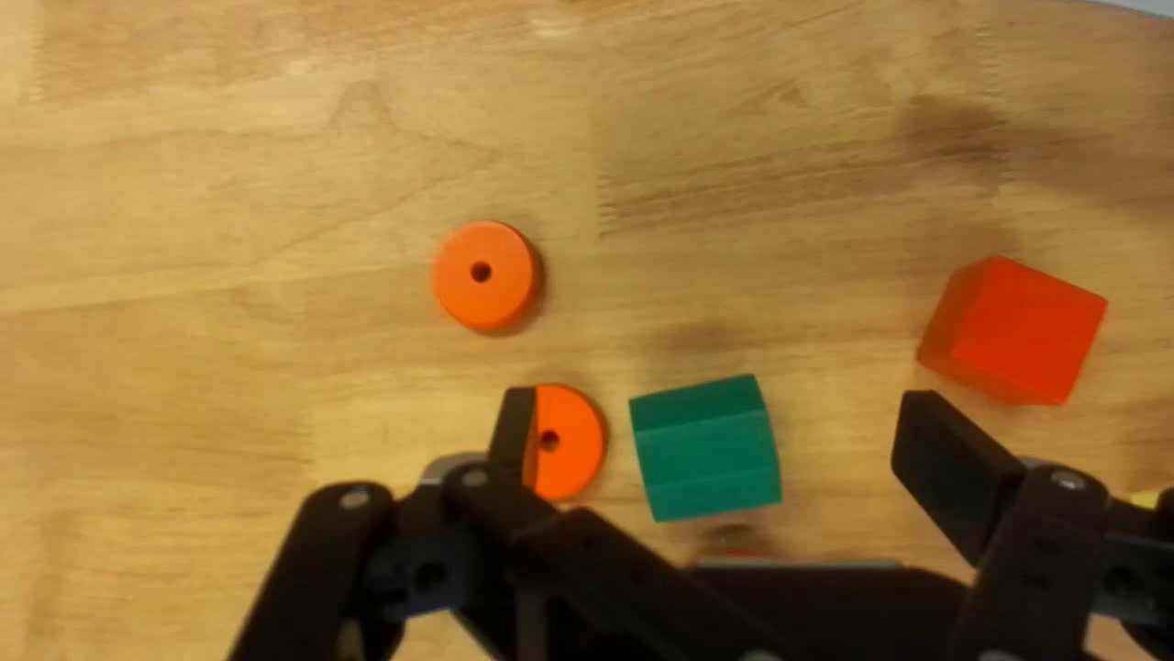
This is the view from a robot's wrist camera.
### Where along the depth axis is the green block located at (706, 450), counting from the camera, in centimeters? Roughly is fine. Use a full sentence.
The green block located at (706, 450) sits 19 centimeters from the camera.

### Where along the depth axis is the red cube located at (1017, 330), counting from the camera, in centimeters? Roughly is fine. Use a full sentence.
The red cube located at (1017, 330) sits 19 centimeters from the camera.

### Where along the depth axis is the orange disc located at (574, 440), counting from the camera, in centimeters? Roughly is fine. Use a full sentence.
The orange disc located at (574, 440) sits 22 centimeters from the camera.

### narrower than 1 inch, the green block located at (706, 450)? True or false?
false

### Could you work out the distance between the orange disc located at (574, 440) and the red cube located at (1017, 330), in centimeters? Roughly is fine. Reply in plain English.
Straight-line distance, the orange disc located at (574, 440) to the red cube located at (1017, 330): 13 centimeters.

